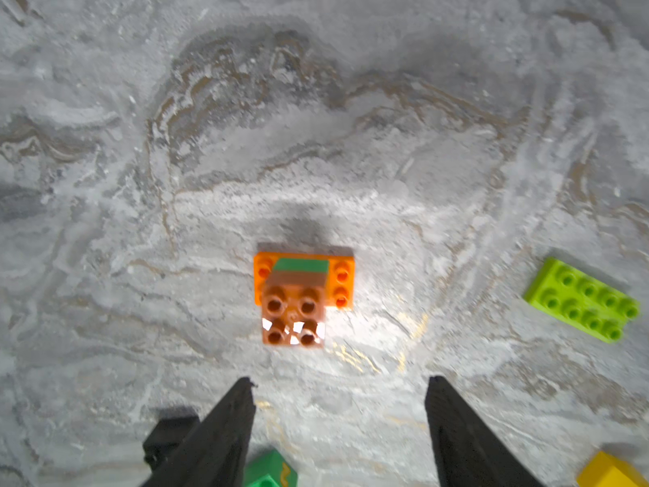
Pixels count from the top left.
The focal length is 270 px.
Whether the green brick seen at column 565, row 293 is to the gripper's right. yes
What's the approach-axis offset to the green brick seen at column 565, row 293 from the fingertips? Report lengths in mm. Use a full sentence. To be level with the green brick seen at column 565, row 293, the gripper must still advance 80mm.
